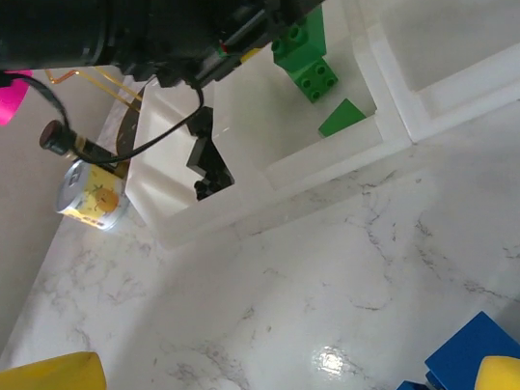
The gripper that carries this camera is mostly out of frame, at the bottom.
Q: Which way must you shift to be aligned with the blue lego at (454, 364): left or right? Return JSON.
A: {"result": "right"}
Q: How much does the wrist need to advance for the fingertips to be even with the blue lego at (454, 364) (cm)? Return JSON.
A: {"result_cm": 6.8}
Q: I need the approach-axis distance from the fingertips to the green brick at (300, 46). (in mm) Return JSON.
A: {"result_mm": 231}
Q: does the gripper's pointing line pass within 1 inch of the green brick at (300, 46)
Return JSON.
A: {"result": false}
